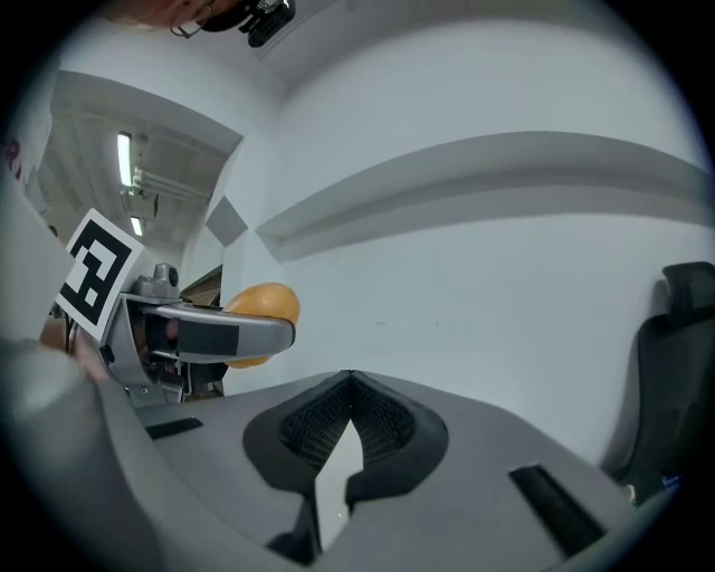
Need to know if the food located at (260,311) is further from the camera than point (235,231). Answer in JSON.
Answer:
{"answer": false}
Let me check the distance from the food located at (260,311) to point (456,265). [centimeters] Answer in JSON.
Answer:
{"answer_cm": 46.0}
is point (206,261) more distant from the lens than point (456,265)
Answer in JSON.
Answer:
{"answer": true}
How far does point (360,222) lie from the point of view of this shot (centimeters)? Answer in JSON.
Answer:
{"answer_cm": 59.3}
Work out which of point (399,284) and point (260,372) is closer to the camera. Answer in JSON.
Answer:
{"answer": "point (399,284)"}
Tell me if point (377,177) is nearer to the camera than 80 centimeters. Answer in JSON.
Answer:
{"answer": true}
